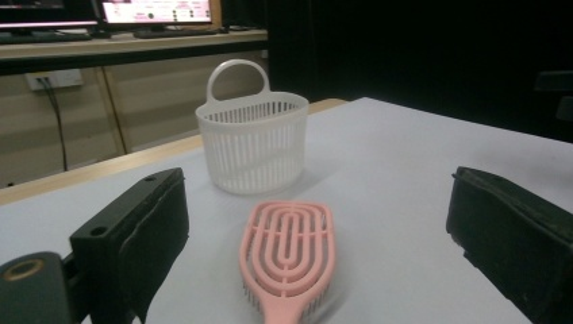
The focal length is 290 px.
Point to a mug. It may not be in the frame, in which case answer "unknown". unknown
What depth would a depth sensor at the camera report for the point at (189, 203), in m? Close to 0.330 m.
how far away is the point at (204, 278) from the point at (488, 145)
Answer in m. 0.486 m
What depth does the camera see the hairbrush at, in m? It may not be in the frame, in which case answer "unknown". I'd say 0.215 m.
